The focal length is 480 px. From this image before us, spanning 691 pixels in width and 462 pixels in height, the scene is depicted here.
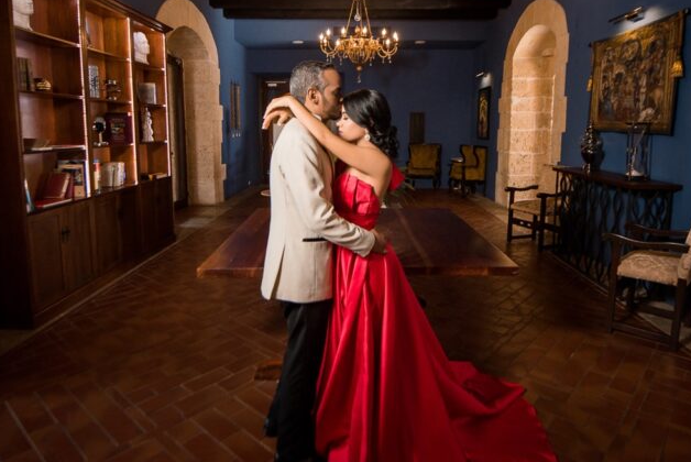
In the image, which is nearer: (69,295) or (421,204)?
(69,295)

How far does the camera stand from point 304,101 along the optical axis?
1.72 metres

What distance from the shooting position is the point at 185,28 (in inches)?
276

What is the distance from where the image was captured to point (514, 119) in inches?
299

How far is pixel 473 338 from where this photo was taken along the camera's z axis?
3.13 m

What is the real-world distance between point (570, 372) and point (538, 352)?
0.84 feet

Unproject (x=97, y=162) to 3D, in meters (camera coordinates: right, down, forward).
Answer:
(-2.21, -0.63, 4.37)

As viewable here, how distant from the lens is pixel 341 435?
1939 mm

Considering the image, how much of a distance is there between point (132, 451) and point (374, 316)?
1.18 meters

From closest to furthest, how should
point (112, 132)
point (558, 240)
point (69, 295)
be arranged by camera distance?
point (69, 295), point (112, 132), point (558, 240)

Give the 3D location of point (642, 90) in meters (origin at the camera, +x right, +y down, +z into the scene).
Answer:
(2.54, -1.21, 3.98)

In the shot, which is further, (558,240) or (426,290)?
(558,240)

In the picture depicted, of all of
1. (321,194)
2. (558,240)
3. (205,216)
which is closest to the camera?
(321,194)

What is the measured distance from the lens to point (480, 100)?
31.6ft

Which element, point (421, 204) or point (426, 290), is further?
point (421, 204)

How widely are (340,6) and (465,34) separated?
2.59m

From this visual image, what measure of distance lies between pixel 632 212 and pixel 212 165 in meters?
6.29

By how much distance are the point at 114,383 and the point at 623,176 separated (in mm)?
4146

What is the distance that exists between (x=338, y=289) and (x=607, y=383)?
1.69 metres

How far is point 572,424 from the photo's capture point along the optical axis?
7.21ft

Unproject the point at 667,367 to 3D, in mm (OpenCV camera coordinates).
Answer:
(1809, 762, 2696)

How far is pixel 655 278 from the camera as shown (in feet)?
9.73

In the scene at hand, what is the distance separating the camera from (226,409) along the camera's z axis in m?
2.36
